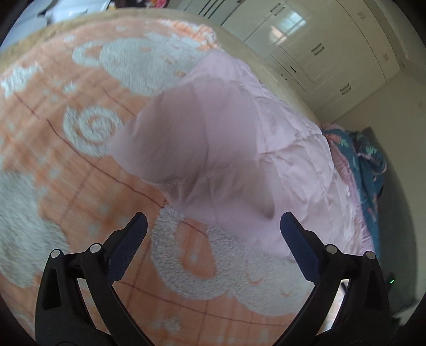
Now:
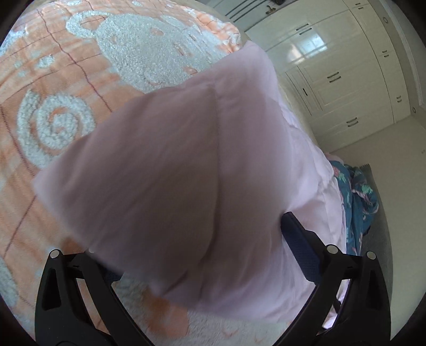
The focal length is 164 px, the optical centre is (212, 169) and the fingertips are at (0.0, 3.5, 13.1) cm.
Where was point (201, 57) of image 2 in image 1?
[186, 61]
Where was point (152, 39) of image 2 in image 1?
[144, 56]
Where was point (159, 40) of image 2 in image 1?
[150, 55]
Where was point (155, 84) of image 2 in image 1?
[157, 90]
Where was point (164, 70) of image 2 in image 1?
[160, 78]
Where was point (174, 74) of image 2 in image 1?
[169, 80]
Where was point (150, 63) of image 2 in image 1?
[148, 75]
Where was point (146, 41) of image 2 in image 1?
[140, 59]
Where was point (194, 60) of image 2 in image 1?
[181, 65]
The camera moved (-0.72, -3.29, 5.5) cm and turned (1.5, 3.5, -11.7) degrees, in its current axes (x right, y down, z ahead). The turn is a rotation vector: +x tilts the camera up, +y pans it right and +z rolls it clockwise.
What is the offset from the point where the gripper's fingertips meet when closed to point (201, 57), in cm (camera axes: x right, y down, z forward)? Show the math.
Same point in image 1: (186, 61)
Lens distortion: too large to triangulate
Depth by eye ≈ 24.0 cm
Right of the camera ≈ -2.1 cm
Down from the camera ≈ -19.7 cm
Offset = (right, down, depth) - fingertips = (-2.1, -19.7, 24.0) - (0.0, 3.5, 13.1) = (-2.1, -23.2, 10.9) cm
Between the fingers? no
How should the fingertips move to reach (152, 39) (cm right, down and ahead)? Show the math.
Same point in image 1: (144, 56)
Lens distortion: too large to triangulate
Depth by eye ≈ 16.3 cm
Right of the camera ≈ -8.3 cm
Down from the camera ≈ -18.0 cm
Offset = (right, down, depth) - fingertips = (-8.3, -18.0, 16.3) - (0.0, 3.5, 13.1) = (-8.3, -21.5, 3.2) cm
Between the fingers? no
